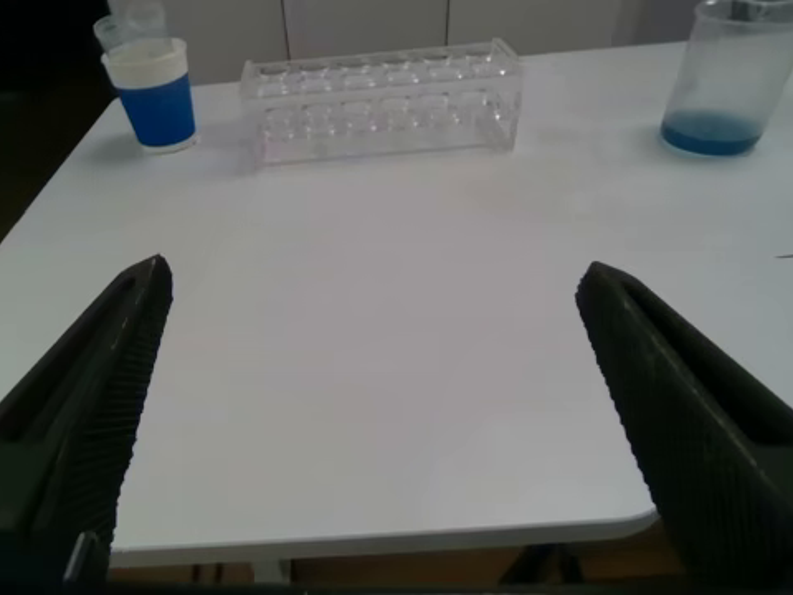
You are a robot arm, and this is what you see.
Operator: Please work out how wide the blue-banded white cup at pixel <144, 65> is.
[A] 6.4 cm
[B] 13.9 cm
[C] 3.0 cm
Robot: [A] 6.4 cm
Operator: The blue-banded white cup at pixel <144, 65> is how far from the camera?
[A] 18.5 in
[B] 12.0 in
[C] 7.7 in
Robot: [A] 18.5 in
